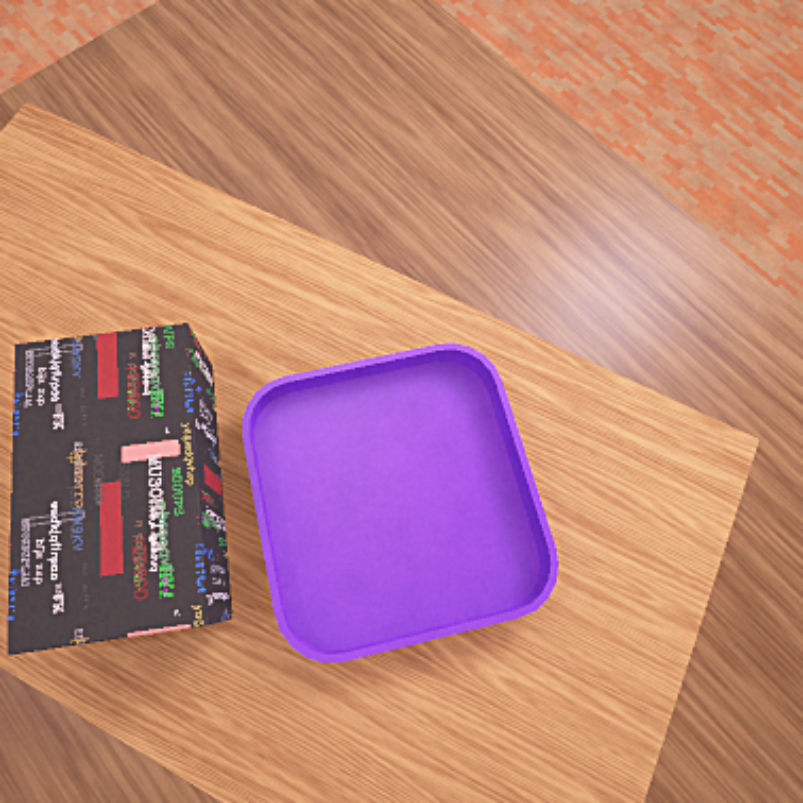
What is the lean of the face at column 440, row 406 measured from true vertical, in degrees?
90°.

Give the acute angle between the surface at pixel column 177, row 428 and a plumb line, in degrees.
90°.

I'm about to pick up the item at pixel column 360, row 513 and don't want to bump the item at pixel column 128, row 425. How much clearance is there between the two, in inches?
0.8 in.

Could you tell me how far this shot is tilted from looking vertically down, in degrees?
19°.

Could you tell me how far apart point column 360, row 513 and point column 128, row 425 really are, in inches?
6.1 in.

